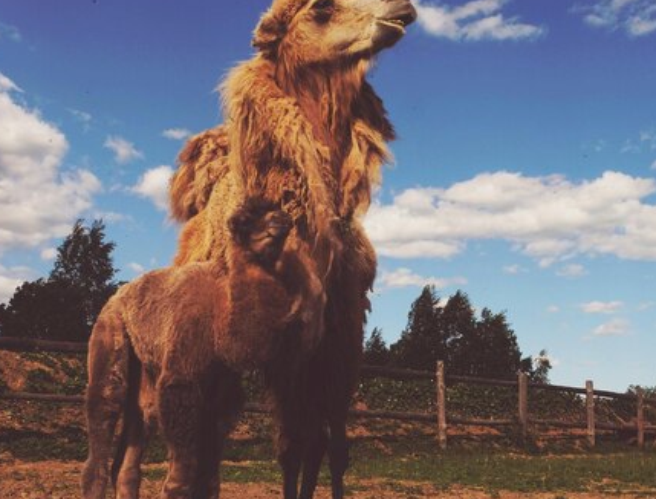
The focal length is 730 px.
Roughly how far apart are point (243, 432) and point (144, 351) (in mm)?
10339

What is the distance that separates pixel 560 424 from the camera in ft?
64.5

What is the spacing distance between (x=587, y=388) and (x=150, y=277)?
757 inches

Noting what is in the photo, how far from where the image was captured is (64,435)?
38.9ft

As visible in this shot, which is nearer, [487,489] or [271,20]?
[271,20]

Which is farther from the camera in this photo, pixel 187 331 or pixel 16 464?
pixel 16 464

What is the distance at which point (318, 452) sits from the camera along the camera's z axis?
16.7 ft

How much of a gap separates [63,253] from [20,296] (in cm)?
1217

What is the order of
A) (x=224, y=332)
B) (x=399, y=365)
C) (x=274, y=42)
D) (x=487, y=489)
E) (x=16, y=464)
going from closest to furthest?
(x=224, y=332) < (x=274, y=42) < (x=487, y=489) < (x=16, y=464) < (x=399, y=365)

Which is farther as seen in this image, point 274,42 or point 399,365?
point 399,365

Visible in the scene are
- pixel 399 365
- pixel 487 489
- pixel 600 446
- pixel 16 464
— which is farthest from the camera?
pixel 399 365

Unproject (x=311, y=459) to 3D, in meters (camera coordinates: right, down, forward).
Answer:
(-0.12, 1.46, 5.08)

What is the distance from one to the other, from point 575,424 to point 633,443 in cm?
351

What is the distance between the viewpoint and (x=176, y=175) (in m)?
5.97

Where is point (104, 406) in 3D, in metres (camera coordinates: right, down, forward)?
(-1.28, 0.90, 4.17)

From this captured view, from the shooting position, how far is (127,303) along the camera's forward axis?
14.0 ft

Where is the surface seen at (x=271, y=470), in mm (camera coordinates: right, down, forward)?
(-819, 3195, 10539)

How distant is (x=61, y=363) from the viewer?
15057 millimetres

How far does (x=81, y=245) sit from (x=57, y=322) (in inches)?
581

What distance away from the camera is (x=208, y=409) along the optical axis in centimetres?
394

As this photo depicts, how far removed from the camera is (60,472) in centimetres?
989

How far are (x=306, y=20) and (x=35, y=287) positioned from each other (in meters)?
36.0

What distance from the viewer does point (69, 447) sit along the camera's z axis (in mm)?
11454
